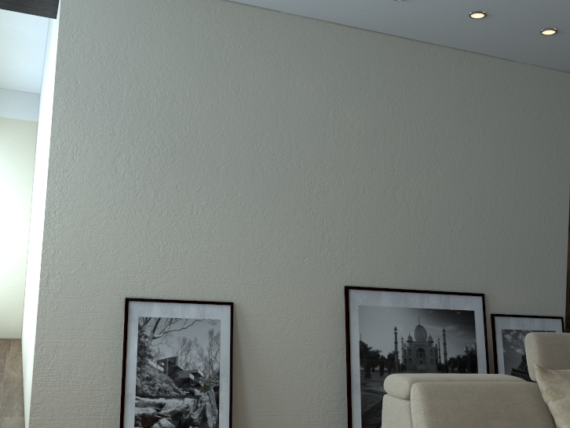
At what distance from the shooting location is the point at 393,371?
191 inches

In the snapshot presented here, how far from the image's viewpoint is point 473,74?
5.42 metres

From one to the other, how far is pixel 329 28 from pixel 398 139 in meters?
0.93

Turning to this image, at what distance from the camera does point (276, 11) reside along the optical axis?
486cm

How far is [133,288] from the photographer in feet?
14.4

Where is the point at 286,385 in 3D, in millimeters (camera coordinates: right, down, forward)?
(8, 1166, 4693)

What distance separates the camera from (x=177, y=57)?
4.59m

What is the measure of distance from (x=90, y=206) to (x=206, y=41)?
134 cm

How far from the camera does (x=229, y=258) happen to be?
15.1 ft

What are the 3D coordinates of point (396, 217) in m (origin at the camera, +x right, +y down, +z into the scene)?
(0.81, 0.02, 5.09)

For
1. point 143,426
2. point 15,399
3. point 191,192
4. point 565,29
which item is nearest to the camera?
point 143,426

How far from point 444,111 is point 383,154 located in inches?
25.1

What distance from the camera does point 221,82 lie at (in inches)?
185

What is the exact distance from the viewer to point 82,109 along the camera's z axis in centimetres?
435

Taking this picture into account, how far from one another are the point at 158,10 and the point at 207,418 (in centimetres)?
263

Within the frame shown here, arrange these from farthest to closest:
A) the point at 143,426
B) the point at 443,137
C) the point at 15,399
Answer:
the point at 15,399 > the point at 443,137 > the point at 143,426

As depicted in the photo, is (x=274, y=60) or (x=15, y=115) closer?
(x=274, y=60)

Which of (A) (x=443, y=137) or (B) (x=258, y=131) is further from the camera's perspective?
(A) (x=443, y=137)

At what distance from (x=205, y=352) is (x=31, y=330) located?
1519 millimetres

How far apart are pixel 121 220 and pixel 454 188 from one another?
249cm

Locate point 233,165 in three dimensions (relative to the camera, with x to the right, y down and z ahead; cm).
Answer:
(-34, -32, 468)

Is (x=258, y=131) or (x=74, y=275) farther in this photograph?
(x=258, y=131)

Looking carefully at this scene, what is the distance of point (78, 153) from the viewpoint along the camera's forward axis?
14.2 ft
